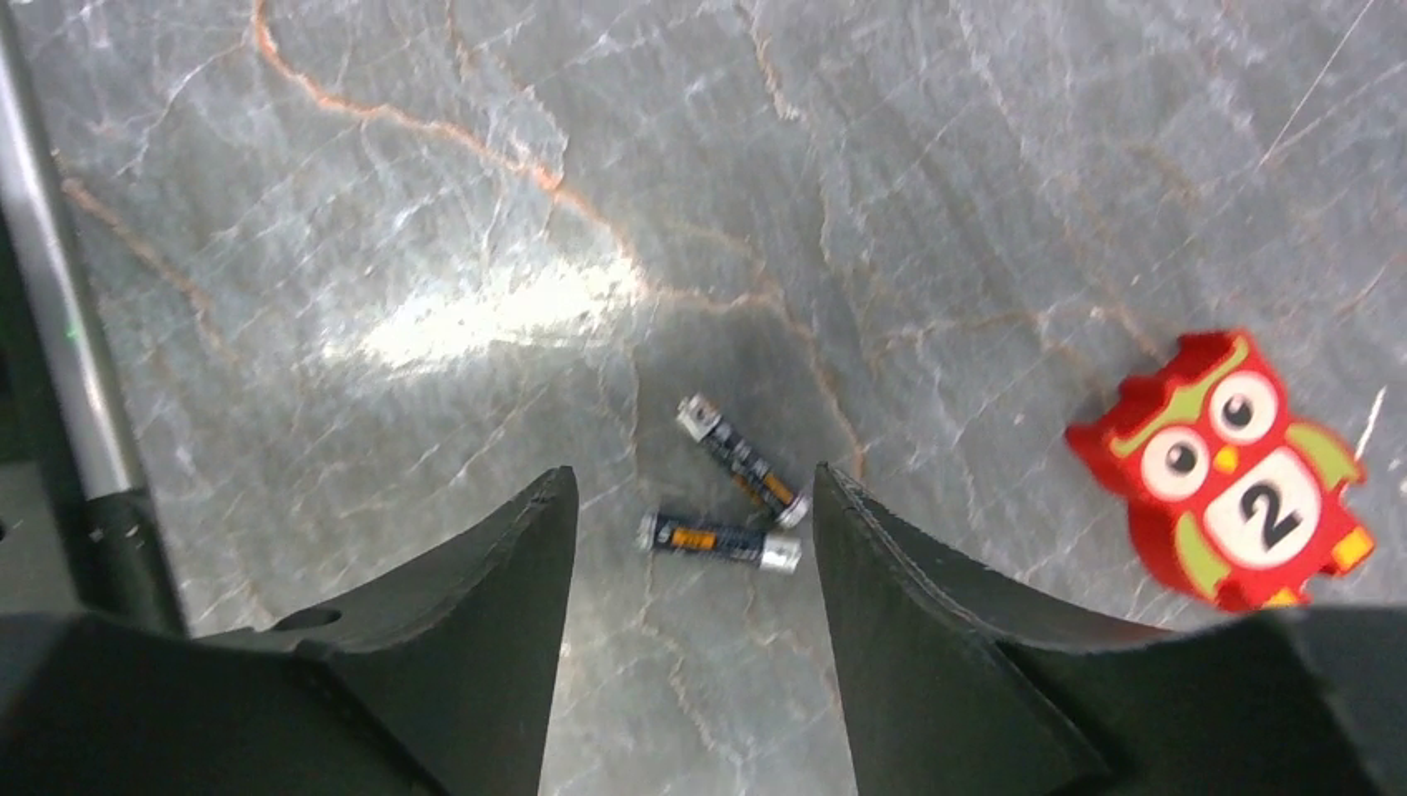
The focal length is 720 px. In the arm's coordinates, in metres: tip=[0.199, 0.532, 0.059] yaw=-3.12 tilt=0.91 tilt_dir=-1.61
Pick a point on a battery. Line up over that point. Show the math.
Battery: at (701, 418)
Going straight down, the gripper lands at: (682, 467)
Gap right in the image ≈ 0.004 m
Gap up in the image ≈ 0.013 m
Image right, in the arm's axes = (cos(yaw), sin(yaw)) = (cos(-3.12), sin(-3.12)) = (-1.000, -0.022)
Image up, in the arm's axes = (-sin(yaw), cos(yaw)) = (0.022, -1.000)
Move = gap right × image right + gap up × image up = 0.004 × (-1.000, -0.022) + 0.013 × (0.022, -1.000) = (-0.004, -0.013) m
New position = tip + move = (0.199, 0.532) + (-0.004, -0.013) = (0.195, 0.519) m
Length of the move = √((-0.004)² + (-0.013)²) = 0.014 m
Already lined up (within 0.02 m)? 0.014 < 0.02, so yes
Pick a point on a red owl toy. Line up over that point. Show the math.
Red owl toy: at (1233, 473)
Going straight down, the gripper lands at: (682, 467)
Gap right in the image ≈ 0.139 m
Gap up in the image ≈ -0.002 m
Image right, in the arm's axes = (cos(yaw), sin(yaw)) = (cos(-3.12), sin(-3.12)) = (-1.000, -0.022)
Image up, in the arm's axes = (-sin(yaw), cos(yaw)) = (0.022, -1.000)
Move = gap right × image right + gap up × image up = 0.139 × (-1.000, -0.022) + (-0.002) × (0.022, -1.000) = (-0.139, -0.001) m
New position = tip + move = (0.199, 0.532) + (-0.139, -0.001) = (0.060, 0.531) m
Length of the move = √((-0.139)² + (-0.001)²) = 0.139 m
Already lined up (within 0.02 m)? 0.139 ≥ 0.02, so no
